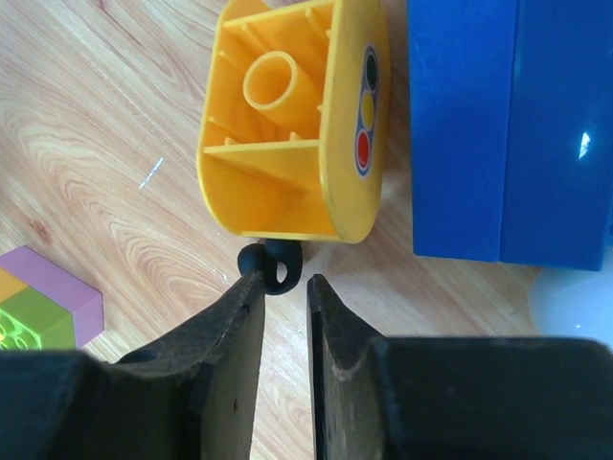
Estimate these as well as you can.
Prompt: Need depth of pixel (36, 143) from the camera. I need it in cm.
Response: 19.7 centimetres

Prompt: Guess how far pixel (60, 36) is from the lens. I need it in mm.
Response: 161 millimetres

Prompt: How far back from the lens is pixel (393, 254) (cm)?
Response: 14.0 centimetres

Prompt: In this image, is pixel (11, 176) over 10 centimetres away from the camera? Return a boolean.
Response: true

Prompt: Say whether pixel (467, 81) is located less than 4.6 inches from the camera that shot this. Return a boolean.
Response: true

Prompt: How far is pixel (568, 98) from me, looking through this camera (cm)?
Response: 7.4 centimetres

